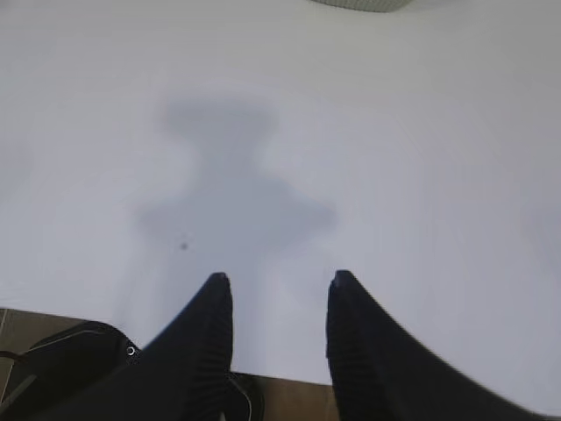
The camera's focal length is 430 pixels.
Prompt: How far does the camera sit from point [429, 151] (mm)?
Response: 402 millimeters

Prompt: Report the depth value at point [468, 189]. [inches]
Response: 15.5 inches

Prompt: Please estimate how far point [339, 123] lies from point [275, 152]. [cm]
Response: 6.7 centimeters

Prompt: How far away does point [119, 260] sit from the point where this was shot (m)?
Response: 0.381 meters

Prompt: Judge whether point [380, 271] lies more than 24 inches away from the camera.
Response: no

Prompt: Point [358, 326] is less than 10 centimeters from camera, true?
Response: yes

